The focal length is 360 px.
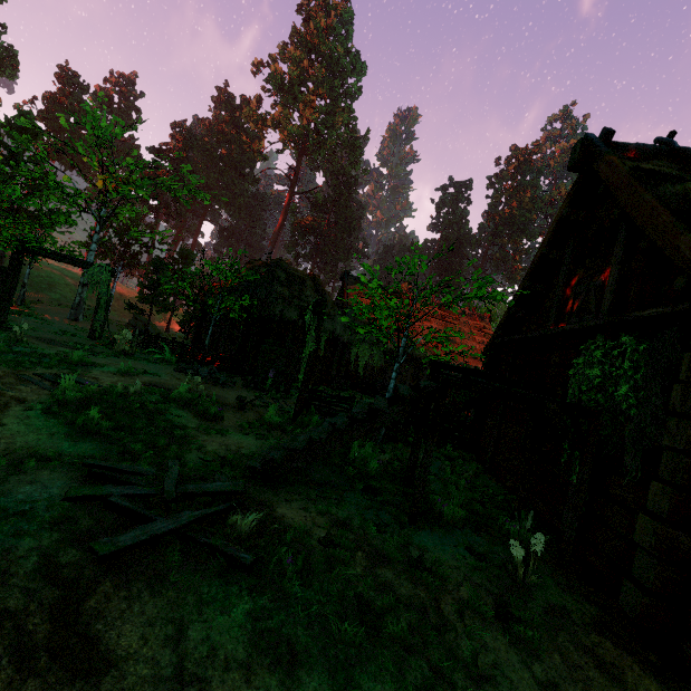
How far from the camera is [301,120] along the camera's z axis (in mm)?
50672

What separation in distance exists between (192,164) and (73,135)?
14489 millimetres

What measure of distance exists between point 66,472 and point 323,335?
53.6 feet

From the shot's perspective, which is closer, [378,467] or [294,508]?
[294,508]

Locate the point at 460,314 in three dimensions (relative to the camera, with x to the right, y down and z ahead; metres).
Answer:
(9.07, -2.46, 28.21)

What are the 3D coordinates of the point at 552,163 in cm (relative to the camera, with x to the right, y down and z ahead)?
(3844, -3386, 6663)

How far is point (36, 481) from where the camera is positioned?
4140mm

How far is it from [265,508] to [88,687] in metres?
2.40

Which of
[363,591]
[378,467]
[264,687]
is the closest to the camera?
[264,687]

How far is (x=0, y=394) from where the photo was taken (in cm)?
630

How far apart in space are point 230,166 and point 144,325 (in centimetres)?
4069

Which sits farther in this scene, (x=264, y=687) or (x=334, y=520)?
(x=334, y=520)

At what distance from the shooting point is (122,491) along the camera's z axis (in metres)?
4.08

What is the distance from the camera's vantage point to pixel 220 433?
7067mm

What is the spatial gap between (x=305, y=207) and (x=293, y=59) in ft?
85.1

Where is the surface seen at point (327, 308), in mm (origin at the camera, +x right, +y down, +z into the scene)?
(-1043, -2140, 20799)

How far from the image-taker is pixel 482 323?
2832cm

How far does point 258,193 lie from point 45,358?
6028 centimetres

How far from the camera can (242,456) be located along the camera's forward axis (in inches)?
235

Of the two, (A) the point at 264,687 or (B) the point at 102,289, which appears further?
(B) the point at 102,289

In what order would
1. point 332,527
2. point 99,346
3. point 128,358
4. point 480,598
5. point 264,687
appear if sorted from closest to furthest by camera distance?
point 264,687 → point 480,598 → point 332,527 → point 128,358 → point 99,346

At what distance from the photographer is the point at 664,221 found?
4901 millimetres

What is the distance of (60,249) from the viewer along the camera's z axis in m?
24.4
